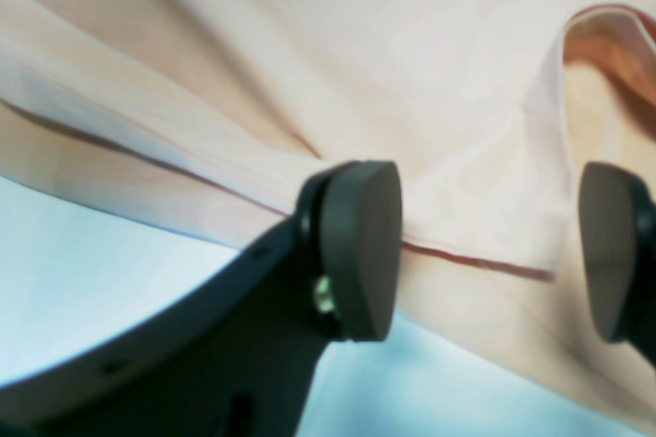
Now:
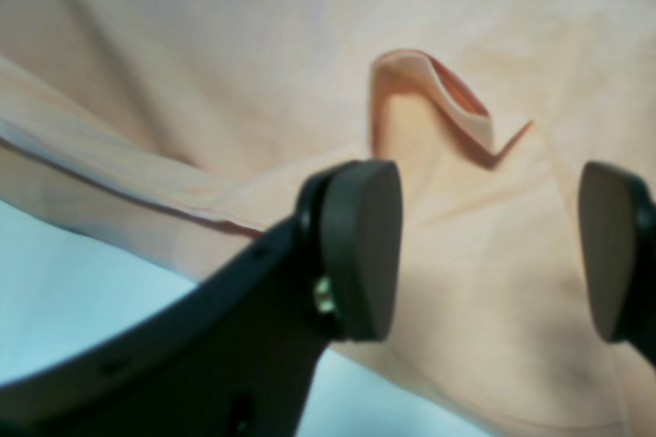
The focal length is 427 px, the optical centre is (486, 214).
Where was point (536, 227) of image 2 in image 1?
hidden
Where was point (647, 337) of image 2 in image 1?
on the gripper
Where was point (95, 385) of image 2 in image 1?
on the gripper
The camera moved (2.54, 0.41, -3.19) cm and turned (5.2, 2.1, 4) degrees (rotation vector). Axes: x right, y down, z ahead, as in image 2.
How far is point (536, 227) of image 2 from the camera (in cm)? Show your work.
Same point in image 1: hidden, so can't triangulate
Depth ~ 22.4 cm
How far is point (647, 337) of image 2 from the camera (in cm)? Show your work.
Same point in image 1: it moves with the camera, so can't triangulate
Depth ~ 8.8 cm
